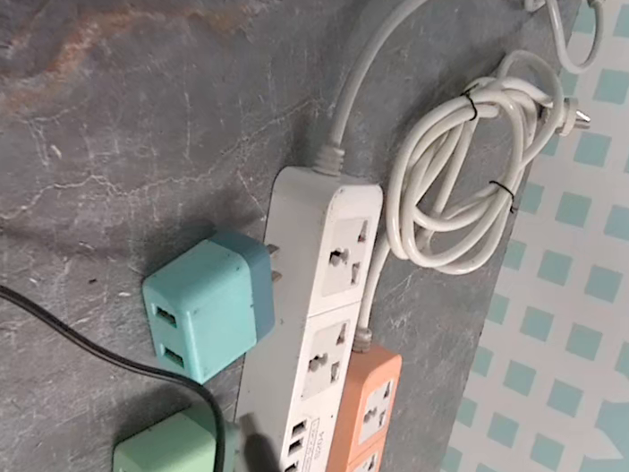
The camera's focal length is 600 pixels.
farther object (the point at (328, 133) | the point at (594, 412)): The point at (594, 412)
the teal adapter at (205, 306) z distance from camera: 21.3 cm
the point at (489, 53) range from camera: 43.3 cm
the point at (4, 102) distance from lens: 16.2 cm
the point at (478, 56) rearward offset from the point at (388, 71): 9.4 cm
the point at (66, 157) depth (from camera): 18.1 cm
